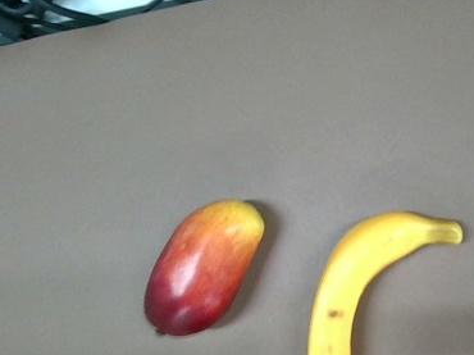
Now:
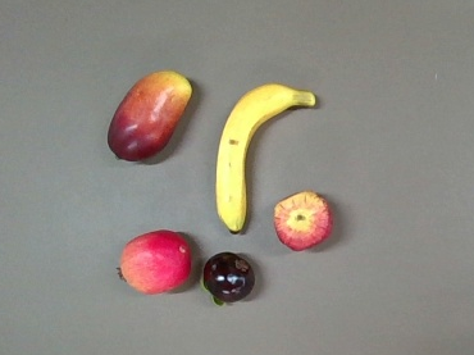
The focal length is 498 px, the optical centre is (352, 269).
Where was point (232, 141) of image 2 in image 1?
[333, 312]
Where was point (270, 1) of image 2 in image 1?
[386, 74]
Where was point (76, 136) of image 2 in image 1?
[108, 286]
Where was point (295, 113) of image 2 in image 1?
[429, 251]
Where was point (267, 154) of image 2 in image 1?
[383, 314]
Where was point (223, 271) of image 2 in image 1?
out of view
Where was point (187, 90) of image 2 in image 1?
[258, 229]
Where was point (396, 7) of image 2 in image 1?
out of view
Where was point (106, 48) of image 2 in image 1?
[146, 158]
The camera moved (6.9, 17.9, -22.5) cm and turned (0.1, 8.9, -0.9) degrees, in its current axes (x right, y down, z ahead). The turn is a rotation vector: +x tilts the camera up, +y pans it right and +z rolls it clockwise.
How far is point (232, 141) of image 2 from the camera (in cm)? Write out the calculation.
Match in image 1: (333, 312)
Lens distortion: small
With the camera's turn undone = (333, 312) rotated by (-0.1, -8.9, 0.9) degrees = (254, 313)
Shift in y = 313 - 141 = 172 px
Pixels from centre = 313 - 269 = 44 px
Depth = (focal length · move down - pixels from centre · move ahead) / shift = (498 · 17.9 - 44 · (-22.5)) / 172 = (8914.2 - (-990)) / 172 = 9904.2 / 172 = 57.6 cm
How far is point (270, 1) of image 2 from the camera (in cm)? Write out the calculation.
Match in image 1: (386, 74)
Lens distortion: small
With the camera's turn undone = (386, 74) rotated by (-0.1, -8.9, 0.9) degrees = (312, 75)
Shift in y = 75 - 1 = 74 px
Pixels from centre = 75 - 269 = -194 px
Depth = (focal length · move down - pixels from centre · move ahead) / shift = (498 · 17.9 - (-194) · (-22.5)) / 74 = (8914.2 - 4365) / 74 = 4549.2 / 74 = 61.5 cm
